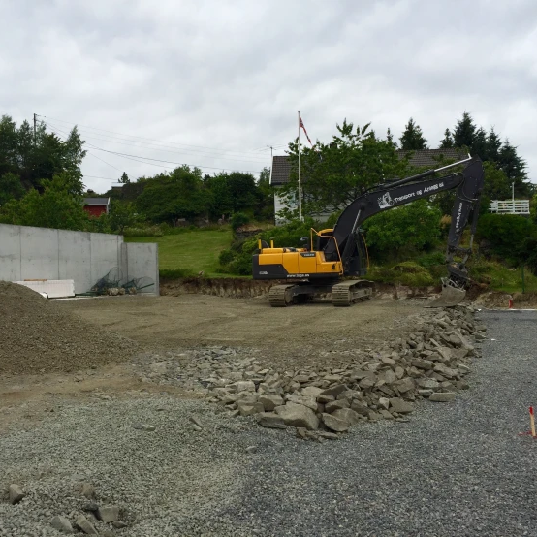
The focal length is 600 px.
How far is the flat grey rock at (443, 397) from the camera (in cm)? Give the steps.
Edge pixels: (428, 397), (455, 397)
Real span ≈ 34.1 cm
Span in pixels = 455 − 428 = 27 px
Depth = focal length × real span / span in pixels = 600 × 34.1 / 27 = 757.8 cm
